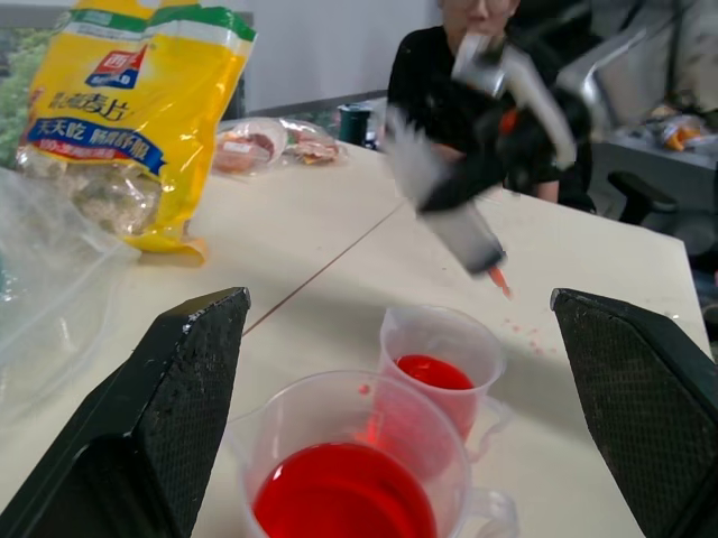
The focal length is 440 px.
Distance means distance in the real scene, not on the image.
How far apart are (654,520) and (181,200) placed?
43.9 centimetres

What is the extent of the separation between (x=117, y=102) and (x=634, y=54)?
429 millimetres

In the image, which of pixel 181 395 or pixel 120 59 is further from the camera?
pixel 120 59

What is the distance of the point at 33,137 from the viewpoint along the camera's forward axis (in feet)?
1.355

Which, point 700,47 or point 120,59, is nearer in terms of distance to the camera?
point 700,47

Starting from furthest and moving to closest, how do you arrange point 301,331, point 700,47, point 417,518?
point 301,331 → point 700,47 → point 417,518

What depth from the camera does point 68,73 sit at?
0.441 m

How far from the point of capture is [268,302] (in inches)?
16.02

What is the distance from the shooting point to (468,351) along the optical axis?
0.287 m

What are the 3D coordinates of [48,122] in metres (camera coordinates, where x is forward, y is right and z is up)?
(0.414, -0.290, 0.141)

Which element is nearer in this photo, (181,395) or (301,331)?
(181,395)

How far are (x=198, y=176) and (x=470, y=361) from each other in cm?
32.0

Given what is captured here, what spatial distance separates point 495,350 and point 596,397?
0.200m

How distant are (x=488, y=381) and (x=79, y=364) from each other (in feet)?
0.929

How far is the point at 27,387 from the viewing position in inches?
11.39

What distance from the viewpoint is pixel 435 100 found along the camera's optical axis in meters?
0.998

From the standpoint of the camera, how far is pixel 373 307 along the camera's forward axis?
0.419m

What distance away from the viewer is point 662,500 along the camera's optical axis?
0.215 feet

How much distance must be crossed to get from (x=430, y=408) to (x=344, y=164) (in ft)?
1.894

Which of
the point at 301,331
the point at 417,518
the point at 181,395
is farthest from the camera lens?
the point at 301,331

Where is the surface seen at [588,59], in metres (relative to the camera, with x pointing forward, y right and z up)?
(0.260, 0.138, 0.127)

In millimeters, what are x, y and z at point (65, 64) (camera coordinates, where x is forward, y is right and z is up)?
(447, -296, 212)

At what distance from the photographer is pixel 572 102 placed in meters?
0.261
